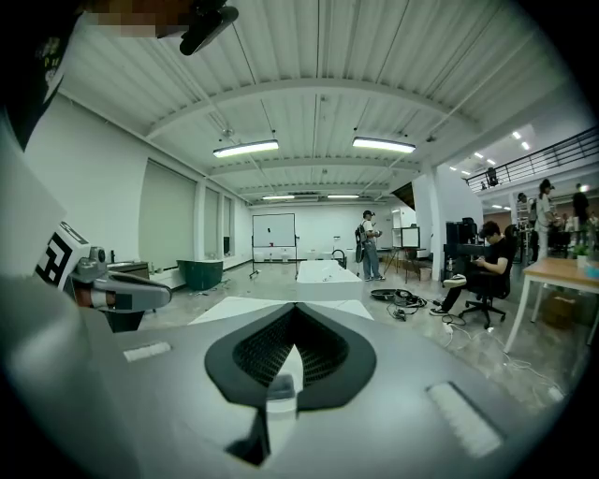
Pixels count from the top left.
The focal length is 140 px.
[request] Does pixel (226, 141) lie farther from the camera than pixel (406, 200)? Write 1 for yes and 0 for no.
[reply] 0
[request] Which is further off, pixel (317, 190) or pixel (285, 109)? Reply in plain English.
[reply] I'd go with pixel (317, 190).
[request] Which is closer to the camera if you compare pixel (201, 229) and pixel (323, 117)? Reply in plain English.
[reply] That's pixel (323, 117).
